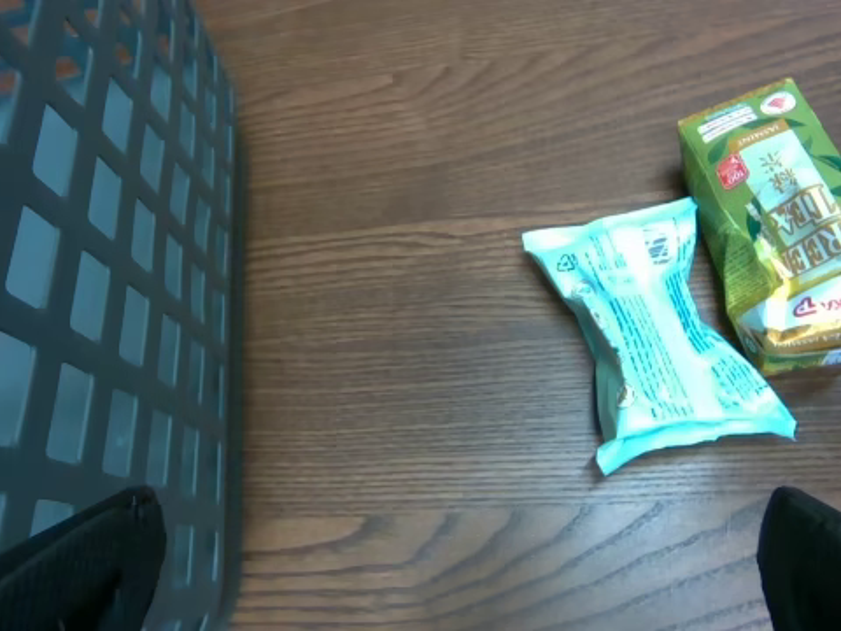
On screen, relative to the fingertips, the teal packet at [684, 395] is higher.
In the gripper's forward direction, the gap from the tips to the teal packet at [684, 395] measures 128 mm.
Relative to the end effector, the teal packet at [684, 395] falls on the right.
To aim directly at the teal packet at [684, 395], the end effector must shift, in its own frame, down.
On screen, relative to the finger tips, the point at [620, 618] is lower.
